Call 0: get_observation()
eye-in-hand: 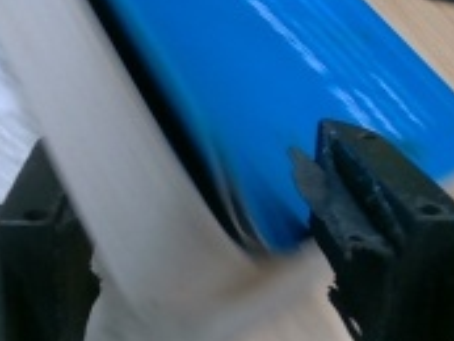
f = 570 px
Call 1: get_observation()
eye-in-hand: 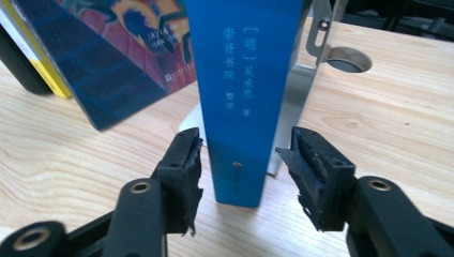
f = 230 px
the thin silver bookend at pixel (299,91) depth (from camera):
20.9 centimeters.
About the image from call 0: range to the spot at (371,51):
17.9 centimeters.
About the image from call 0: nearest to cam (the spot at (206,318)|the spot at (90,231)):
The spot at (90,231).
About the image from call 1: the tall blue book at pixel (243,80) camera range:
7.8 centimeters.
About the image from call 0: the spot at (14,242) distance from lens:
6.9 centimeters.
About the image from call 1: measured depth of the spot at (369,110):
19.9 centimeters.
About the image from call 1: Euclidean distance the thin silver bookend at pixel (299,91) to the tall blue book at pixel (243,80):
14.5 centimeters.
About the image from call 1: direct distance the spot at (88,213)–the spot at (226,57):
13.3 centimeters.
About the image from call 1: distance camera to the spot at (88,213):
14.2 centimeters.
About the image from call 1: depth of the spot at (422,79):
22.8 centimeters.
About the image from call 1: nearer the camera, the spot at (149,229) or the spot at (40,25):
The spot at (149,229).
